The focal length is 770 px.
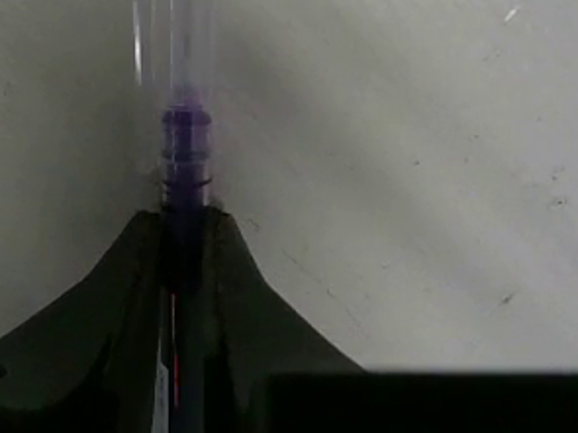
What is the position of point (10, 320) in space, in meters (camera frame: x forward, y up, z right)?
(0.152, -0.021, -0.056)

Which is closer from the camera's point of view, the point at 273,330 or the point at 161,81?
the point at 273,330

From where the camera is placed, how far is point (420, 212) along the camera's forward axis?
15.4 cm

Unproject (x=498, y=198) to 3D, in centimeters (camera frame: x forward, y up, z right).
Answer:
(15.6, 0.4, 4.1)

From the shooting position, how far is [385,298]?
0.530ft

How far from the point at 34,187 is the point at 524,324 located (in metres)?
0.105

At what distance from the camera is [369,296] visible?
16.1 cm

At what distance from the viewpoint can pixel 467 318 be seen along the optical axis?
166 mm

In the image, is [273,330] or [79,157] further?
[79,157]

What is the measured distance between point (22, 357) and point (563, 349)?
12.9 centimetres

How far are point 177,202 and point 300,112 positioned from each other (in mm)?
28

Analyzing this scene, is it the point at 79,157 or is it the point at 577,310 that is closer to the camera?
the point at 79,157

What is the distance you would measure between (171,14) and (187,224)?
38 millimetres

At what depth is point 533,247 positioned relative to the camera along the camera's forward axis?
0.162m

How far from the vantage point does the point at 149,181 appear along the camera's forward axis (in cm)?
14.4

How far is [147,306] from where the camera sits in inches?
4.54

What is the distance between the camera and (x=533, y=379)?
36mm

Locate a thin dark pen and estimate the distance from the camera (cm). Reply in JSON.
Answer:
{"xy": [181, 136], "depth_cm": 13.5}
